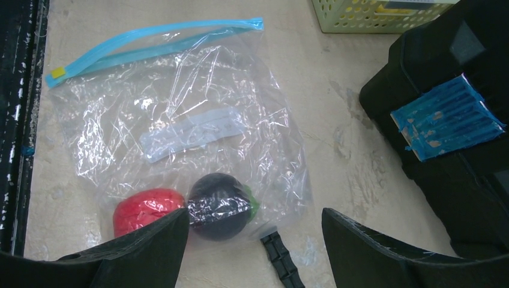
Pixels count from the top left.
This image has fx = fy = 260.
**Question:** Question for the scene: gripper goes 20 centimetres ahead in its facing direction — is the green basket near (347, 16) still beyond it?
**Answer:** Yep.

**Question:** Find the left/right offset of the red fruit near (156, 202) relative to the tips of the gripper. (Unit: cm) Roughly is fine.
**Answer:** left by 9

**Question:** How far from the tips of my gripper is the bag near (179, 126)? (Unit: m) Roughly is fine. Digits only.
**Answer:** 0.20

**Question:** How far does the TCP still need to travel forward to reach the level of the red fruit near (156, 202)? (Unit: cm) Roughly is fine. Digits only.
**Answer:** 5

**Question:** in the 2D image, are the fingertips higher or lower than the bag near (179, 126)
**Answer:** Lower.

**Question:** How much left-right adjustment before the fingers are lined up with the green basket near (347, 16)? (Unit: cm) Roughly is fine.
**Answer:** right by 13

